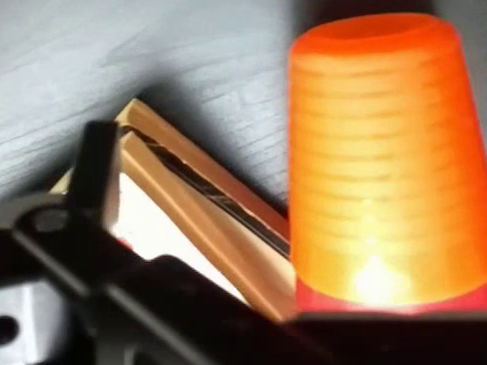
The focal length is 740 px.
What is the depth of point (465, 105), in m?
0.25
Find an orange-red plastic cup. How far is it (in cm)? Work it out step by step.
Position in the image: (393, 205)
Edge pixels: (289, 180), (482, 145)
Apparent size = sqrt((482 - 289)**2 + (180 - 145)**2) = 196 px
Actual size ~ 6.5 cm
Distance = focal length * actual size / apparent size = 740 * 6.5 / 196 = 24.5 cm
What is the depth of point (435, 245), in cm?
23.5
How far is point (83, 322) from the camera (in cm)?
10.0
